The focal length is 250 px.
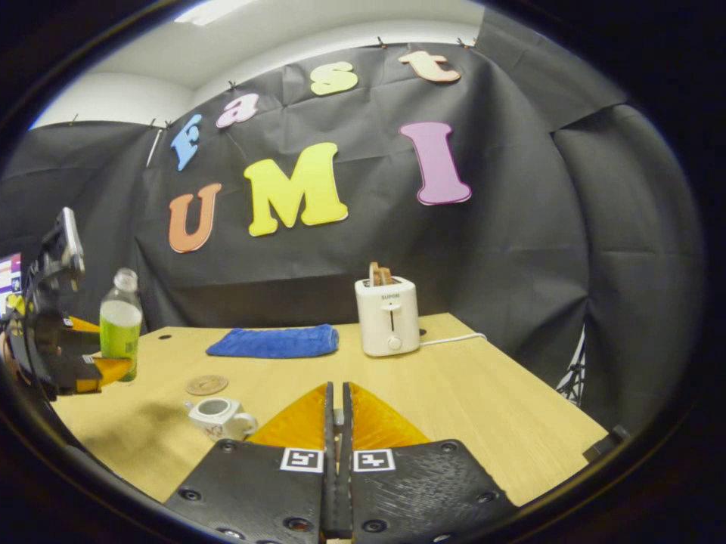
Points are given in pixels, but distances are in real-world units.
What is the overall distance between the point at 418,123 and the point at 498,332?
751mm

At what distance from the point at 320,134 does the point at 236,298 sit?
0.727 metres

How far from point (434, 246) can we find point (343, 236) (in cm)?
26.5

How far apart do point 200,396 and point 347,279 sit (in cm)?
52.1

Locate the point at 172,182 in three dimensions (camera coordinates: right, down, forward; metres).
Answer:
(-0.922, -0.518, 0.827)

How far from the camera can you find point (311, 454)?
6.1 cm

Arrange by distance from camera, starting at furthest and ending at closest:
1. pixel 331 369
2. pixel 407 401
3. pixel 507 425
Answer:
pixel 331 369
pixel 407 401
pixel 507 425

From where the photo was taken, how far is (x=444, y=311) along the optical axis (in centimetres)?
70.8

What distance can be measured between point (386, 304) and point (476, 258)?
0.342 metres

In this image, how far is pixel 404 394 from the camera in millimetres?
324

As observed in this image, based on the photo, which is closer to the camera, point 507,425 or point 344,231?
point 507,425

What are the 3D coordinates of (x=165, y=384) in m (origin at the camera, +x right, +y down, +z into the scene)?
(-0.406, 0.267, 0.321)

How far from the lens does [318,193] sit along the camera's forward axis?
70.9 centimetres

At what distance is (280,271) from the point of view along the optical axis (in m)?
0.737

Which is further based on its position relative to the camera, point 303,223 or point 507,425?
point 303,223

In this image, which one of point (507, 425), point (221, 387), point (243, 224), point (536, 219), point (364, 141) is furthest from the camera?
point (243, 224)

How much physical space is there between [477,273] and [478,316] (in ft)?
0.468

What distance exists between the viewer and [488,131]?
0.553 metres

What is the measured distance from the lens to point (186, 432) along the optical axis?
0.635 feet

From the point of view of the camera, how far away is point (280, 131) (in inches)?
28.80

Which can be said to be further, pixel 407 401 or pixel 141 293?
pixel 141 293

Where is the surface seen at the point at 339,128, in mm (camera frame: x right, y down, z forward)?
(-66, -564, 689)

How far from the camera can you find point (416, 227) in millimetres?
650
